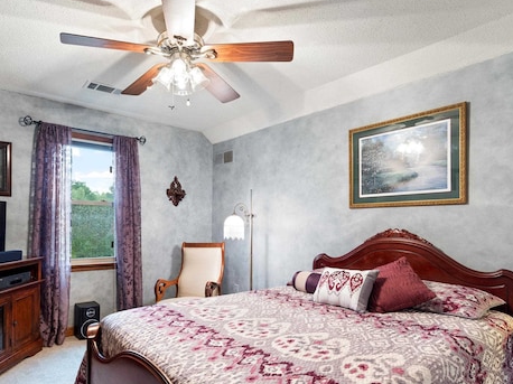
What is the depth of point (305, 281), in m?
2.961
